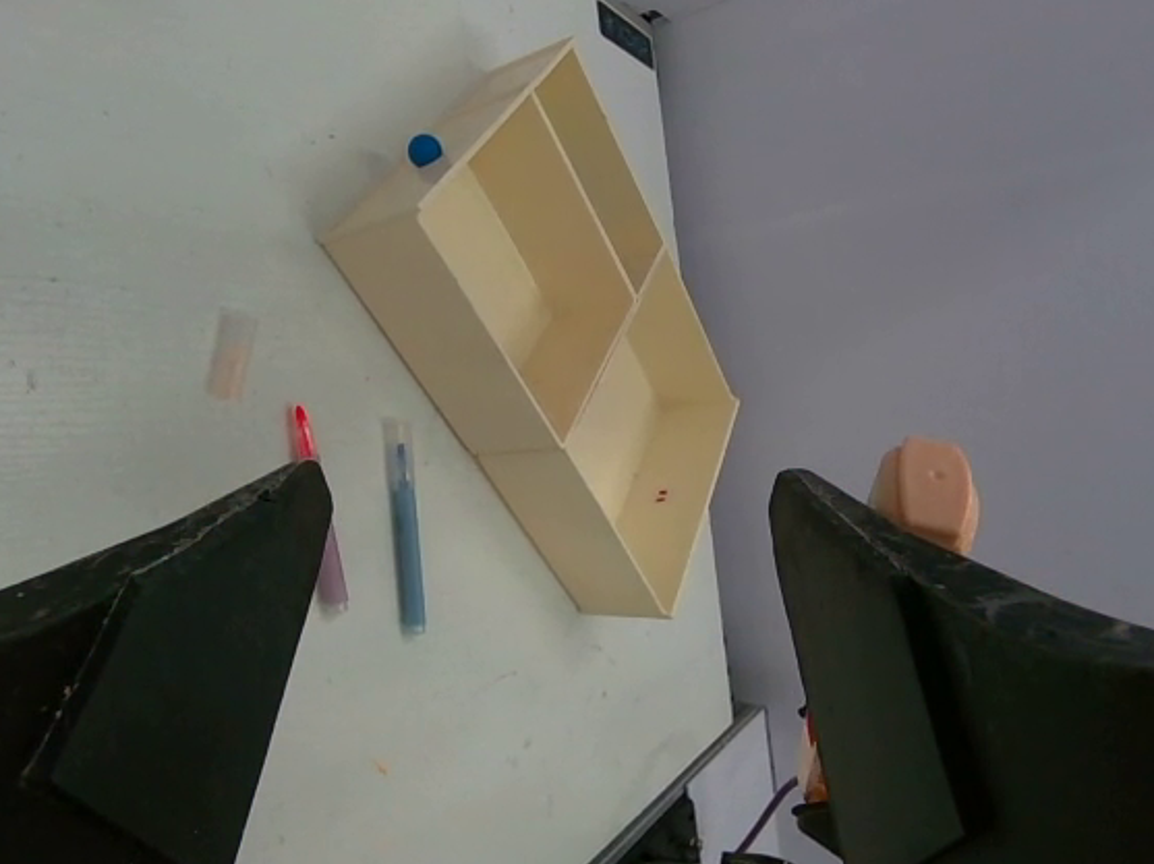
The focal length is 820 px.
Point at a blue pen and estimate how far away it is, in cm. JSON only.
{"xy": [394, 427], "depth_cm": 46.3}
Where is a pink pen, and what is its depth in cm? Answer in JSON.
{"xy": [334, 597], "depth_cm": 40.6}
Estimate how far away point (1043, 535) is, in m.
0.719
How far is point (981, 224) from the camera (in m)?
0.736
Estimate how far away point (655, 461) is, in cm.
68.9
